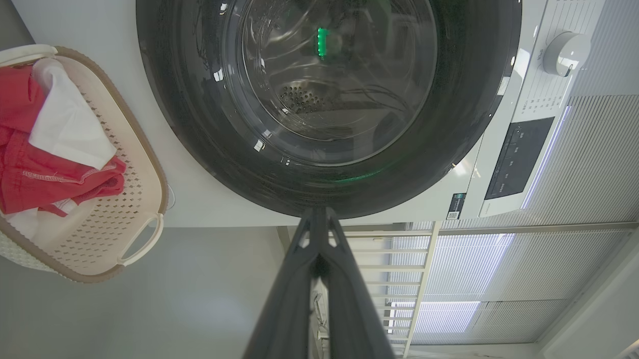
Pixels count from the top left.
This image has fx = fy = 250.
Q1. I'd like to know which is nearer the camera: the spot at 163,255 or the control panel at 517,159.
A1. The closer one is the control panel at 517,159.

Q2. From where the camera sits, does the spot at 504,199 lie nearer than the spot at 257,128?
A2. No.

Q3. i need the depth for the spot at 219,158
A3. Approximately 16.9 inches.

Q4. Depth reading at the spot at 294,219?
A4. The spot at 294,219 sits about 19.0 inches away.

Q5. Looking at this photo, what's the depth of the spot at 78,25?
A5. 15.2 inches.

